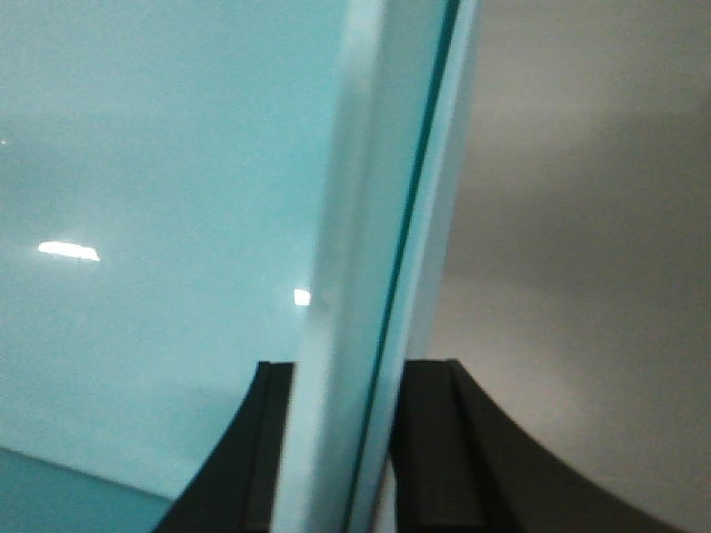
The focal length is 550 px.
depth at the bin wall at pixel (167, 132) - 7.5 in.
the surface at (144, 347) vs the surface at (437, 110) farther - The surface at (144, 347).
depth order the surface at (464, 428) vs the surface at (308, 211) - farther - The surface at (308, 211).
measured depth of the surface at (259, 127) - 7.3 in.
